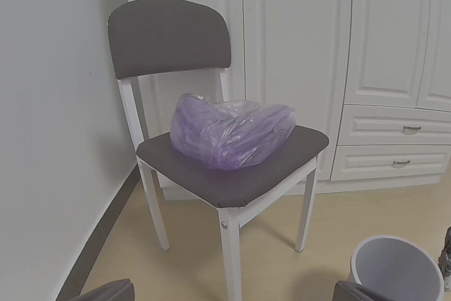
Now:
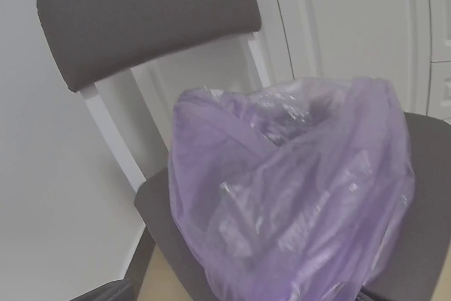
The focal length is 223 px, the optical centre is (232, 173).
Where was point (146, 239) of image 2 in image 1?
[114, 206]
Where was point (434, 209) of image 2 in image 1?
[289, 158]
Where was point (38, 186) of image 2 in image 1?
[54, 137]
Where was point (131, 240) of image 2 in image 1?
[104, 203]
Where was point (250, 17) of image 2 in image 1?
[225, 58]
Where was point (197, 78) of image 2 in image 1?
[182, 89]
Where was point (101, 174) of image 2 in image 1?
[93, 144]
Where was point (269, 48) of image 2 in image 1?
[232, 80]
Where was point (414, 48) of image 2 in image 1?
[331, 94]
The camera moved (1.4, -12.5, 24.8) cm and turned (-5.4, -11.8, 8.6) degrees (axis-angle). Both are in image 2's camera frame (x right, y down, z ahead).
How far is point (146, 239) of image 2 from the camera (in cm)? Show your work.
In image 1: (114, 206)
Lens distortion: too large to triangulate
Depth ≈ 77.8 cm
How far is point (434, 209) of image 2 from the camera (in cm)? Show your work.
In image 1: (289, 158)
Lens distortion: too large to triangulate
Depth ≈ 15.3 cm
